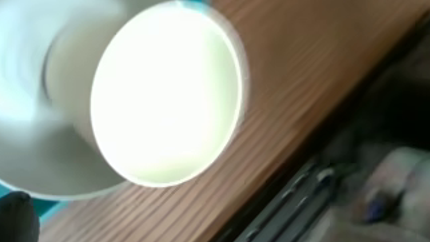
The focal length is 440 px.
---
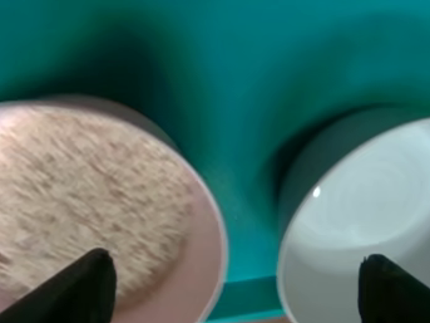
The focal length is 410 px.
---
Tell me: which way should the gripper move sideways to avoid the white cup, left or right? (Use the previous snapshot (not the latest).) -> right
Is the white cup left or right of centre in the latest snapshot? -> right
